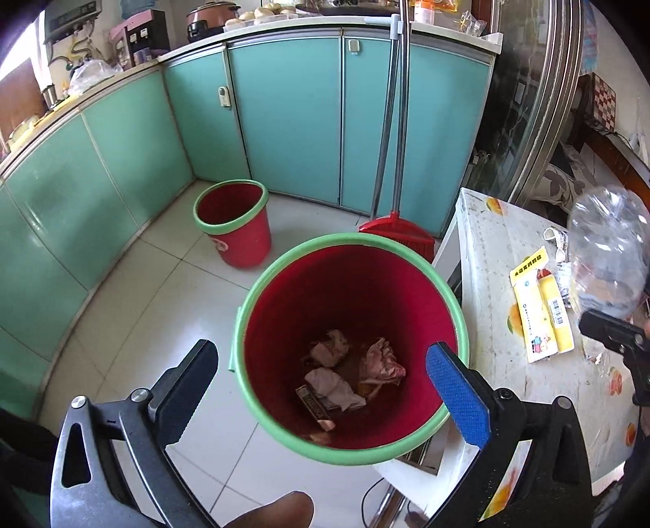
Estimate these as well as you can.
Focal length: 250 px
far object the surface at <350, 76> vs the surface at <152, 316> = surface at <152, 316>
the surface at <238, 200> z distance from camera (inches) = 33.0
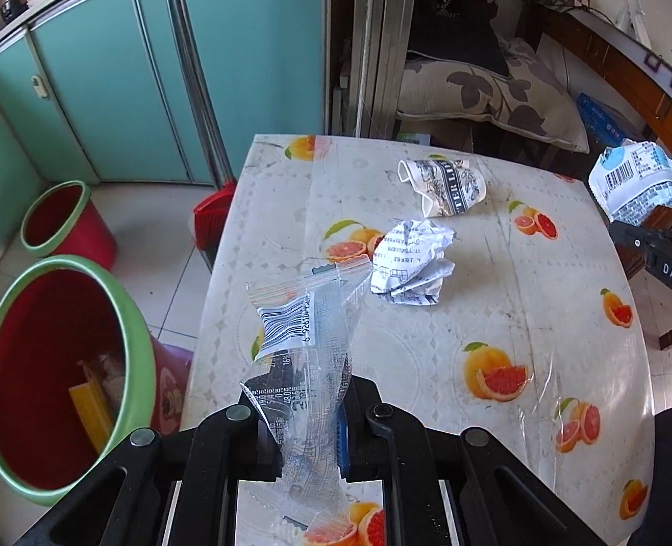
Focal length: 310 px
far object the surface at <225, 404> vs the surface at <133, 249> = surface at <133, 249>
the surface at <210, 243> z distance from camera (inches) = 28.7
